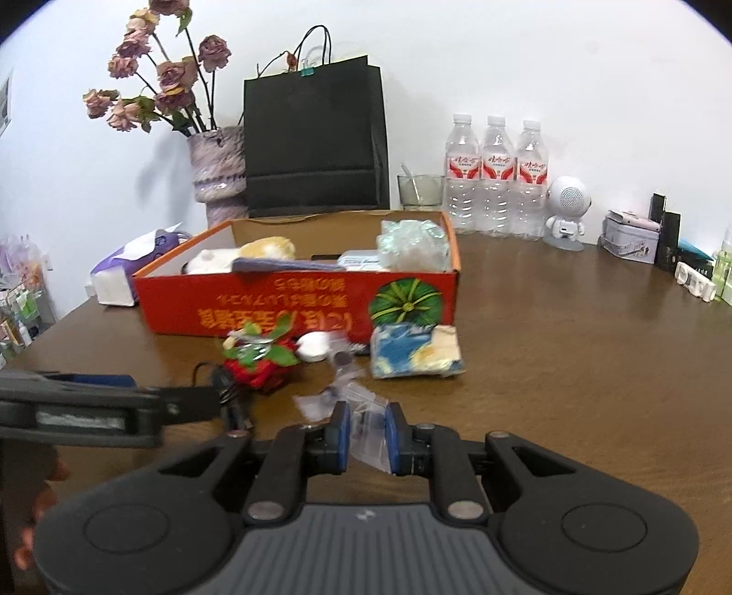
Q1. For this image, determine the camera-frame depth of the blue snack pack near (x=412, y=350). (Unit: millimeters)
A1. It's roughly 255 mm from the lens.

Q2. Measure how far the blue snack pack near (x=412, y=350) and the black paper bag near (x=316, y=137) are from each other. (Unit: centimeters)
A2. approx 44.7 cm

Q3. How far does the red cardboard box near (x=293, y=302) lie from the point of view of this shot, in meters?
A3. Maybe 0.282 m.

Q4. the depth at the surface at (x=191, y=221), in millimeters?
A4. Approximately 780 mm.

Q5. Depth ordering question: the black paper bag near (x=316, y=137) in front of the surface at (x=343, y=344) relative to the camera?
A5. no

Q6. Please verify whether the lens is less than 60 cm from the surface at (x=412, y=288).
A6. yes

